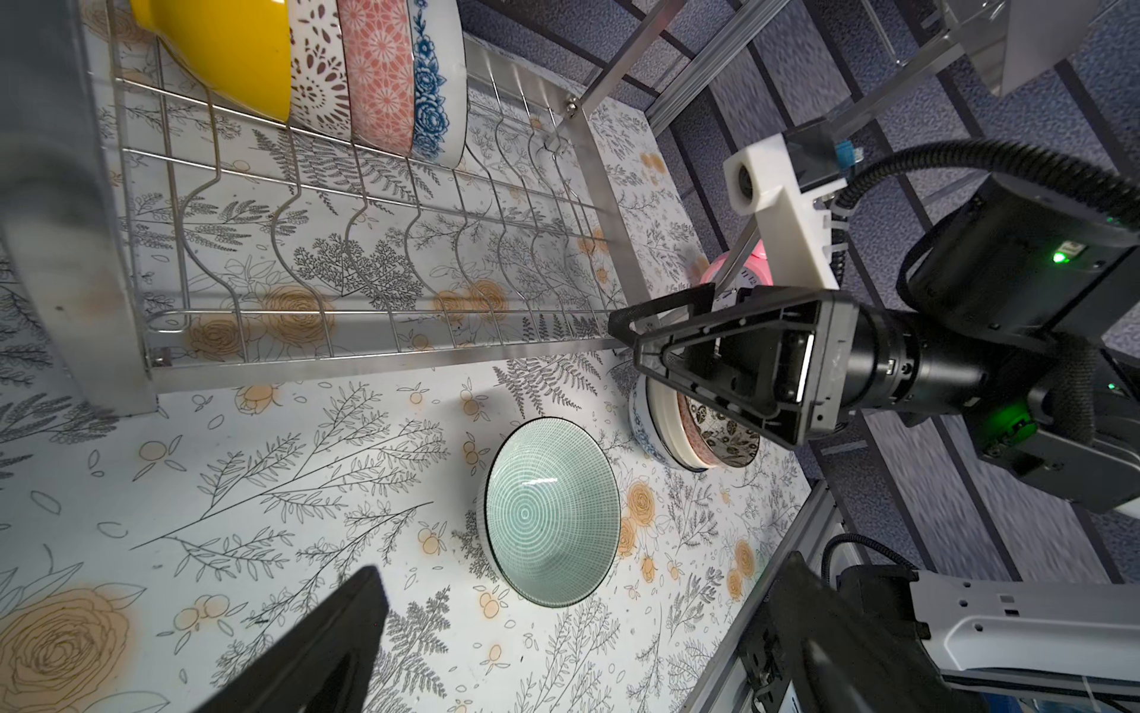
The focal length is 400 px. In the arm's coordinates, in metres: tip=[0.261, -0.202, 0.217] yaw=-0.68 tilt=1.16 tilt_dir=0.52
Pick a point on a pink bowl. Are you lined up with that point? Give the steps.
Pink bowl: pixel (376, 75)
Where the gripper would land if lowered vertically: (355, 604)
Gap right in the image ≈ -0.084 m (measured parallel to the ground, though from here the point appears right of the landing spot)
Gap up in the image ≈ 0.250 m
Image right, in the arm's axes = (cos(yaw), sin(yaw)) = (cos(-0.68), sin(-0.68)) = (0.778, -0.629)
Image up, in the arm's axes = (-sin(yaw), cos(yaw)) = (0.629, 0.778)
Move = gap right × image right + gap up × image up = -0.084 × (0.778, -0.629) + 0.250 × (0.629, 0.778) = (0.092, 0.247) m
New position = tip + move = (0.261, -0.202) + (0.092, 0.247) = (0.353, 0.045) m
Distance to move = √(0.092² + 0.247²) = 0.264 m
Lined up (within 0.02 m)? 0.264 ≥ 0.02, so no
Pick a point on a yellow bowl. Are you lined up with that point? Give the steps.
Yellow bowl: pixel (230, 55)
Where the gripper would land if lowered vertically: (355, 604)
Gap right in the image ≈ -0.143 m
Gap up in the image ≈ 0.224 m
Image right, in the arm's axes = (cos(yaw), sin(yaw)) = (cos(-0.68), sin(-0.68)) = (0.778, -0.629)
Image up, in the arm's axes = (-sin(yaw), cos(yaw)) = (0.629, 0.778)
Move = gap right × image right + gap up × image up = -0.143 × (0.778, -0.629) + 0.224 × (0.629, 0.778) = (0.030, 0.264) m
New position = tip + move = (0.261, -0.202) + (0.030, 0.264) = (0.291, 0.062) m
Distance to move = √(0.030² + 0.264²) = 0.266 m
Lined up (within 0.02 m)? 0.266 ≥ 0.02, so no
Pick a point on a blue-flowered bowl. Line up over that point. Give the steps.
Blue-flowered bowl: pixel (430, 91)
Where the gripper would land if lowered vertically: (355, 604)
Gap right in the image ≈ -0.054 m (measured parallel to the ground, though from here the point appears right of the landing spot)
Gap up in the image ≈ 0.266 m
Image right, in the arm's axes = (cos(yaw), sin(yaw)) = (cos(-0.68), sin(-0.68)) = (0.778, -0.629)
Image up, in the arm's axes = (-sin(yaw), cos(yaw)) = (0.629, 0.778)
Move = gap right × image right + gap up × image up = -0.054 × (0.778, -0.629) + 0.266 × (0.629, 0.778) = (0.125, 0.241) m
New position = tip + move = (0.261, -0.202) + (0.125, 0.241) = (0.386, 0.039) m
Distance to move = √(0.125² + 0.241²) = 0.271 m
Lined up already (within 0.02 m)? 0.271 ≥ 0.02, so no
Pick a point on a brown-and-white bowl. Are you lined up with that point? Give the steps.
Brown-and-white bowl: pixel (317, 69)
Where the gripper would land if lowered vertically: (355, 604)
Gap right in the image ≈ -0.110 m
Gap up in the image ≈ 0.234 m
Image right, in the arm's axes = (cos(yaw), sin(yaw)) = (cos(-0.68), sin(-0.68)) = (0.778, -0.629)
Image up, in the arm's axes = (-sin(yaw), cos(yaw)) = (0.629, 0.778)
Move = gap right × image right + gap up × image up = -0.110 × (0.778, -0.629) + 0.234 × (0.629, 0.778) = (0.062, 0.251) m
New position = tip + move = (0.261, -0.202) + (0.062, 0.251) = (0.323, 0.049) m
Distance to move = √(0.062² + 0.251²) = 0.259 m
Lined up (within 0.02 m)? 0.259 ≥ 0.02, so no
